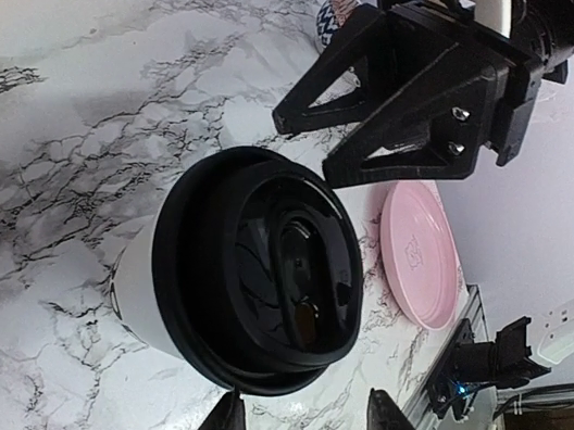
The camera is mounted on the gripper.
Pick the nearer of pixel 260,21 and pixel 245,331. pixel 245,331
Pixel 152,122 vs pixel 388,253: is the first one nearer the camera? yes
How far is pixel 73,77 from me, looking through this camera in cm? approximately 19.8 cm
I'd like the distance from the camera to pixel 479,101. Report lengths in cm. approximately 12.8 cm
